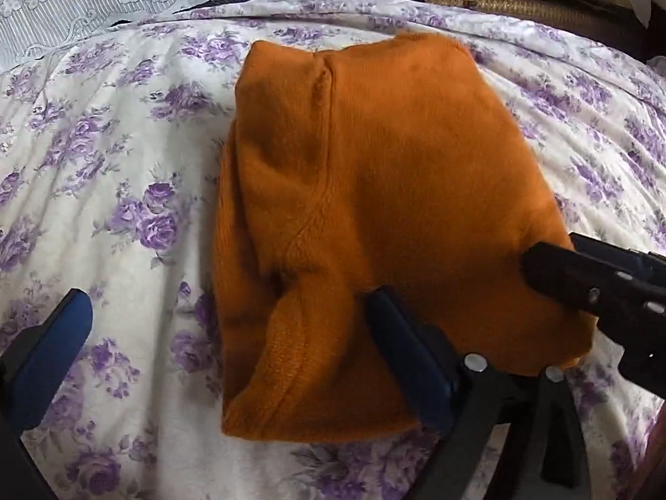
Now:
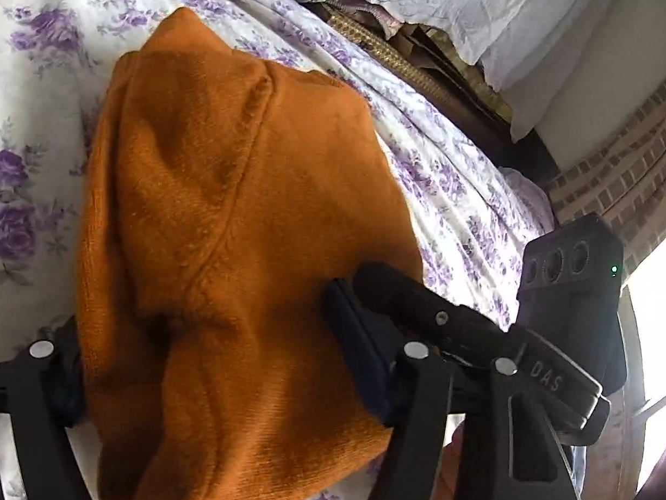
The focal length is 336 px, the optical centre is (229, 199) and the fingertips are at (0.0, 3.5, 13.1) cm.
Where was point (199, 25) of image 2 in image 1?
[275, 50]
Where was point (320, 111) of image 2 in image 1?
[393, 73]
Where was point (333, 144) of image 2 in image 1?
[416, 96]
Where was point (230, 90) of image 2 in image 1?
[297, 92]
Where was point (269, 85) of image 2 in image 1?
[328, 74]
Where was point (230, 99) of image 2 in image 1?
[299, 99]
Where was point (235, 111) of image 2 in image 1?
[305, 106]
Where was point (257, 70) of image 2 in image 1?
[317, 66]
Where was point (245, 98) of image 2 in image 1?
[310, 93]
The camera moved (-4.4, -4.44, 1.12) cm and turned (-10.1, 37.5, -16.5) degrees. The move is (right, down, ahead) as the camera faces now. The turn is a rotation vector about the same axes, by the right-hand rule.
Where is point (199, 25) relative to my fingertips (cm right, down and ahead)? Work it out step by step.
Match in image 1: (275, 50)
Lens distortion: too large to triangulate
Depth ≈ 13.8 cm
Right of the camera ≈ -1.4 cm
Down from the camera ≈ -7.9 cm
From the fingertips = (right, down, depth) − fingertips = (-1.4, -7.9, 13.8) − (0.0, 3.5, 13.1) = (-1.4, -11.4, 0.7) cm
Would closing now pinch that exact spot? no
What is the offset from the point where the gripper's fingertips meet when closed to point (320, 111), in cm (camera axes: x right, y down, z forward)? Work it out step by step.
Match in image 1: (393, 73)
Lens distortion: too large to triangulate
Depth ≈ 14.7 cm
Right of the camera ≈ 4.2 cm
Down from the camera ≈ -4.1 cm
From the fingertips = (right, down, depth) − fingertips = (4.2, -4.1, 14.7) − (0.0, 3.5, 13.1) = (4.2, -7.6, 1.6) cm
Would closing now pinch that exact spot? no
